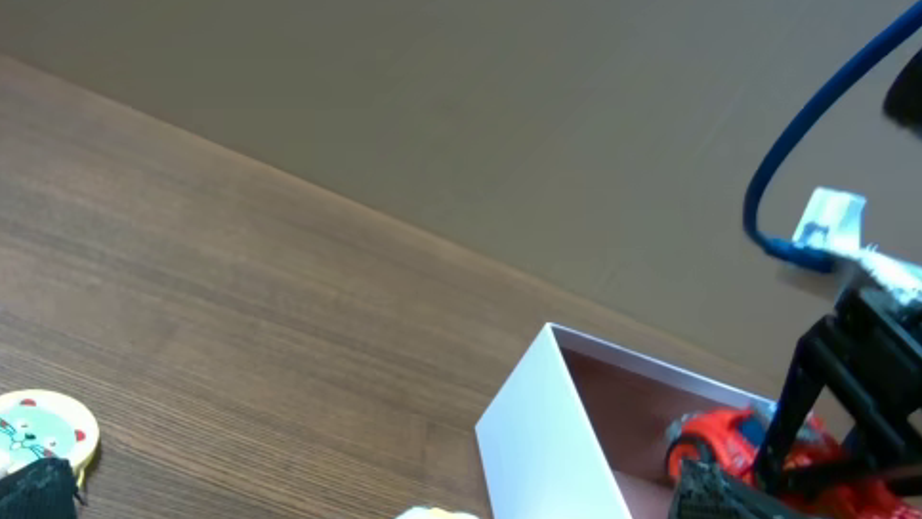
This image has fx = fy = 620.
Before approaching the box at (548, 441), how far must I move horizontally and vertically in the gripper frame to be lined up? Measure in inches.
Right: 3.3 in / down: 5.4 in.
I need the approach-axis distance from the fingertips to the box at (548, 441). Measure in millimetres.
167 mm.
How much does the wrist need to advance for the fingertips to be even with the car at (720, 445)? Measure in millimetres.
182 mm.
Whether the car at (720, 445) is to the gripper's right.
Yes.
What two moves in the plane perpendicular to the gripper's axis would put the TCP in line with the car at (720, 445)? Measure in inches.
Right: 7.1 in / down: 6.1 in.
